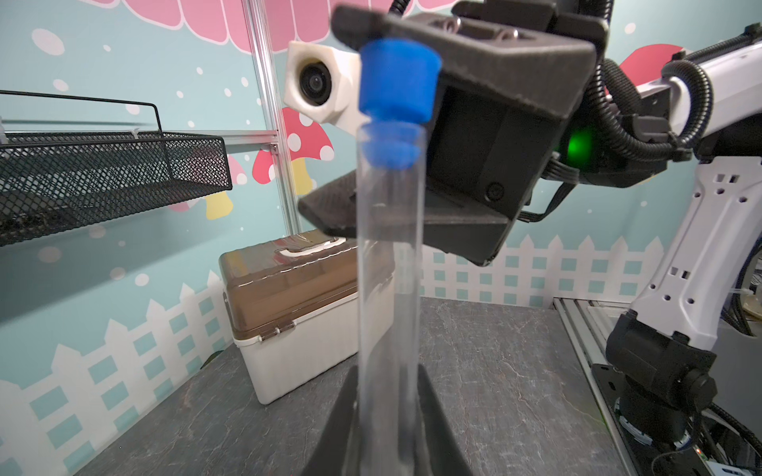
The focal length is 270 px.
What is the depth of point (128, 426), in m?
0.465
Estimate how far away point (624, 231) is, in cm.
57.6
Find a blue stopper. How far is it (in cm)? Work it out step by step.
Pixel: (400, 65)
Opposite edges: (360, 77), (436, 83)
Size in pixels = √((436 − 360)² + (83 − 77)²) = 76 px
Physical size ≈ 1.7 cm
Depth = focal length × physical size / size in pixels = 270 × 1.7 / 76 = 6.0 cm
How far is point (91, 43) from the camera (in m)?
0.414
